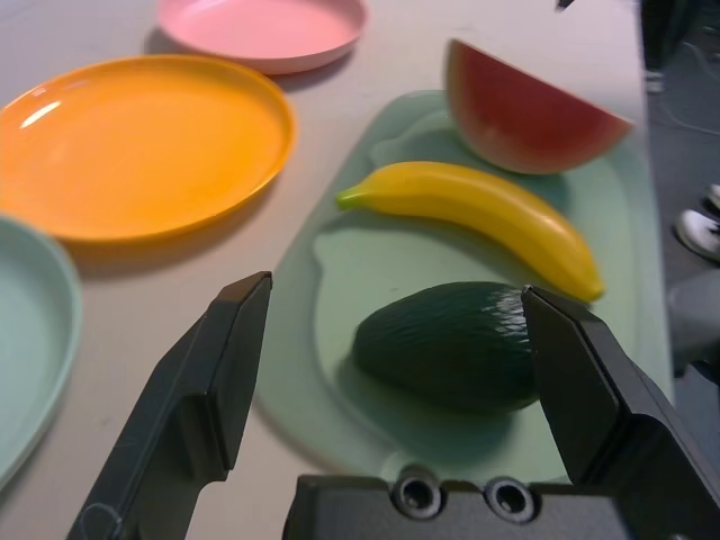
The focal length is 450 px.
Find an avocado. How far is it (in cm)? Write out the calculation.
Pixel: (449, 343)
Edges: (432, 287), (449, 409)
Size in the image = √((449 - 432)² + (409 - 287)²) = 123 px
Real size ≈ 5.0 cm
Distance from the camera = focal length · real size / size in the image = 450 · 5.0 / 123 = 18.3 cm
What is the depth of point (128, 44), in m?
0.403
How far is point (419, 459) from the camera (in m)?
0.197
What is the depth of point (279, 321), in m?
0.239
